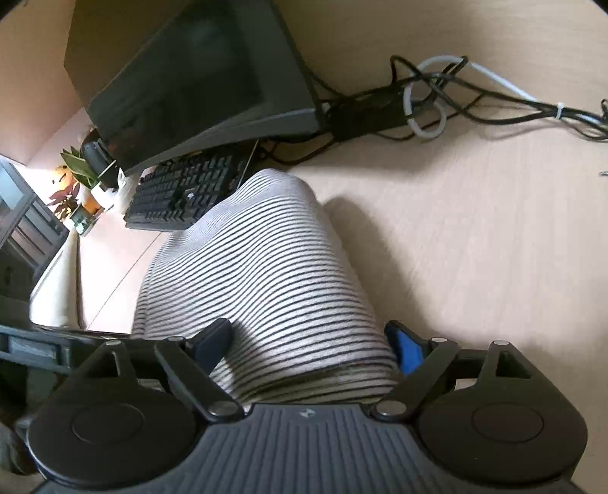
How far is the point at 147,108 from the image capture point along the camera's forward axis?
1.136ft

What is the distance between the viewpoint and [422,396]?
0.059 m

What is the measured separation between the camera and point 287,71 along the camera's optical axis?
0.182m

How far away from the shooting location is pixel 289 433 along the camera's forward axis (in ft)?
0.160

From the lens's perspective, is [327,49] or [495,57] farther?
[327,49]

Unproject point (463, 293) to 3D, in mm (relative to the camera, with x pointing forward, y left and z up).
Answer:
(162, -102, -29)

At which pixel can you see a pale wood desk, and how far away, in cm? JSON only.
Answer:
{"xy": [476, 228], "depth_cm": 18.7}

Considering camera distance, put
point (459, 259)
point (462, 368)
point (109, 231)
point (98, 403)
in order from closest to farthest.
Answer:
1. point (98, 403)
2. point (462, 368)
3. point (459, 259)
4. point (109, 231)

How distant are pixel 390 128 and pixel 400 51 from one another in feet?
0.356

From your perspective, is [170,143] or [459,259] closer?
[459,259]

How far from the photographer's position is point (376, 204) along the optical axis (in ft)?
0.835

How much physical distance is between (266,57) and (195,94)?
12.3 cm

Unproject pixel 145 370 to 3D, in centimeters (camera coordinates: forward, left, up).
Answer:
(7.6, 5.1, -3.9)

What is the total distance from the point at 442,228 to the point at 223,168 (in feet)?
0.907

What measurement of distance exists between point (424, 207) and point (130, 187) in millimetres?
766

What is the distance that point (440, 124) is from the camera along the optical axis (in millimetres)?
282

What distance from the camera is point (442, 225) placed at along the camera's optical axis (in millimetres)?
204

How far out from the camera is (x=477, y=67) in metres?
0.224

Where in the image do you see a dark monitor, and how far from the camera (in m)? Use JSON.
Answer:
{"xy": [197, 75], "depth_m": 0.239}
